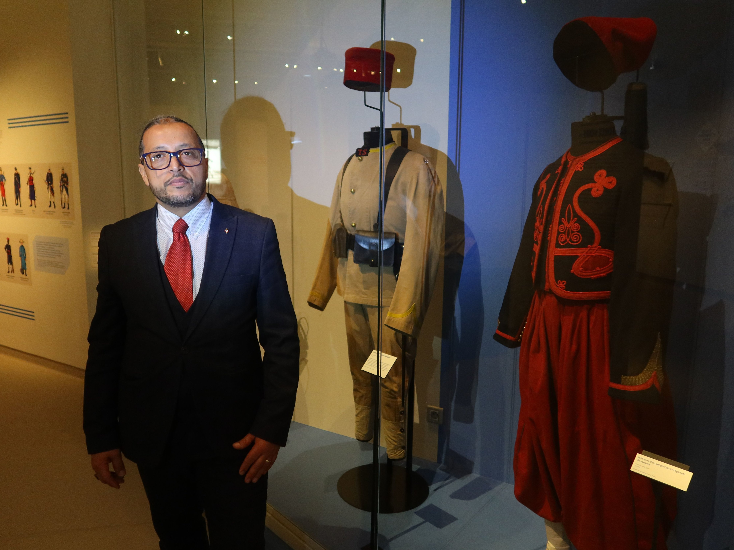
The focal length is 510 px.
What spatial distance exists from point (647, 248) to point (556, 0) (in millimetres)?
808

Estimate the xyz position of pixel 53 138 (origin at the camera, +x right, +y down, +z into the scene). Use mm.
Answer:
(-2594, -1128, 4150)

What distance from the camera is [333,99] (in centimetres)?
210

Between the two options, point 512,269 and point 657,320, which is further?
point 512,269

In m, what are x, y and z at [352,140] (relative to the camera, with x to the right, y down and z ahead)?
(-0.06, -0.55, 2.07)

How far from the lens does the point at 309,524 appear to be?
2.22 meters

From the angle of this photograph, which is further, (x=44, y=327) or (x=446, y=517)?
(x=44, y=327)

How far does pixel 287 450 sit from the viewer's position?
8.19 feet

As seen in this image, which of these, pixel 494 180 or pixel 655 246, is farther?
pixel 494 180

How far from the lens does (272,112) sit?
233cm

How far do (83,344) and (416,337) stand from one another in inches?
144

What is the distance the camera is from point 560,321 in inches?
58.0

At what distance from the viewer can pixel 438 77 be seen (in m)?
1.88

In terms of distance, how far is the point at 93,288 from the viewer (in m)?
4.17

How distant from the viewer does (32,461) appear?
2983 mm

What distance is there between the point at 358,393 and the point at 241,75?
1.63 m

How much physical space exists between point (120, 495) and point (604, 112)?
2.81 m

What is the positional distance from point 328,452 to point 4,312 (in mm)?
4323

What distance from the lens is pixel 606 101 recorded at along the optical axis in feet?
4.57

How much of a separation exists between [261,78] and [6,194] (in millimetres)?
3698

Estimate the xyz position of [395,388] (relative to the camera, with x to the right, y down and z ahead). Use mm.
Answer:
(115, 467, 2097)

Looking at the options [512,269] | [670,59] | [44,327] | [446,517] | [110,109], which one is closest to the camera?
[670,59]

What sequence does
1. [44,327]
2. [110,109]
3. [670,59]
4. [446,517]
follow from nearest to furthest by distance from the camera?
[670,59] → [446,517] → [110,109] → [44,327]
